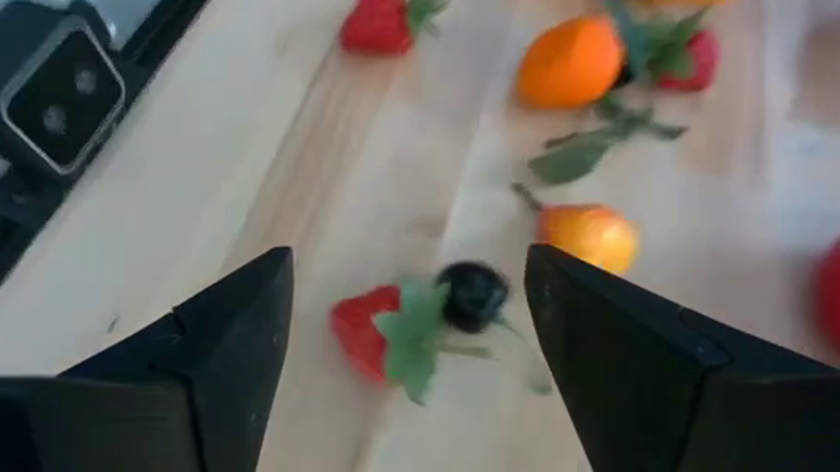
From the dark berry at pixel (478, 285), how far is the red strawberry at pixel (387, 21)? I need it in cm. 11.8 centimeters
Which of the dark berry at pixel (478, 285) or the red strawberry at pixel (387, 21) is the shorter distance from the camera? The dark berry
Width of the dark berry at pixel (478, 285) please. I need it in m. 0.024 meters
